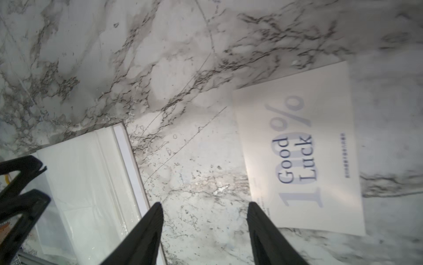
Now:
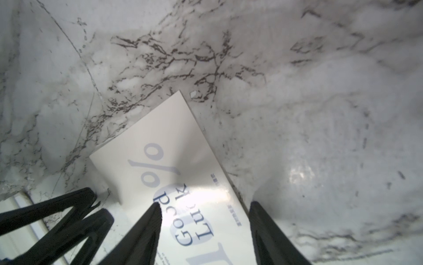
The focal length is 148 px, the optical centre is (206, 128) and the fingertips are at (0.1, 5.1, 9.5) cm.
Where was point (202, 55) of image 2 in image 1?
[309, 35]
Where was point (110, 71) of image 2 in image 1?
[230, 38]
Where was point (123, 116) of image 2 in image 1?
[230, 73]
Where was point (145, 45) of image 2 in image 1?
[265, 23]
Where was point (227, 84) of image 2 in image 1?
[324, 58]
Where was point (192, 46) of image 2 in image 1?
[303, 28]
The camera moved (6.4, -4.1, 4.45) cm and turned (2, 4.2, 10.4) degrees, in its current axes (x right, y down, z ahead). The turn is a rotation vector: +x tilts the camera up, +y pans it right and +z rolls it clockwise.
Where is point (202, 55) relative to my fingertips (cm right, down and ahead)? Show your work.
Match in image 1: (309, 35)
Lens distortion: small
Corrected for the turn = (309, 35) rotated by (-2, -4.2, -10.4) degrees = (275, 31)
Shift in x = 275 − 202 = 73 px
Pixels from centre = 275 − 206 = 69 px
Depth = (focal length × move right − pixels from centre × move ahead) ÷ shift = (148 × 6.4 − 69 × 4.45) ÷ 73 = (947.2 − 307.05) ÷ 73 = 640.15 ÷ 73 = 8.8 cm
Right of the camera ≈ -0.2 cm
Down from the camera ≈ -4.0 cm
Offset = (right, down, depth) − fingertips = (-0.2, -4.0, 8.8) − (0.1, 5.1, 9.5) = (-0.3, -9.1, -0.7) cm
Between the fingers? no
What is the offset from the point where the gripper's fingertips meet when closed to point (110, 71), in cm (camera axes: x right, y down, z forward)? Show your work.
Match in image 1: (230, 38)
Lens distortion: small
Corrected for the turn = (230, 38) rotated by (-2, -4.2, -10.4) degrees = (203, 44)
Shift in x = 203 − 110 = 93 px
Pixels from centre = 203 − 206 = -3 px
Depth = (focal length × move right − pixels from centre × move ahead) ÷ shift = (148 × 6.4 − (-3) × 4.45) ÷ 93 = (947.2 − (-13.35)) ÷ 93 = 960.55 ÷ 93 = 10.3 cm
Right of the camera ≈ -6.6 cm
Down from the camera ≈ -3.7 cm
Offset = (right, down, depth) − fingertips = (-6.6, -3.7, 10.3) − (0.1, 5.1, 9.5) = (-6.7, -8.8, 0.8) cm
Between the fingers? no
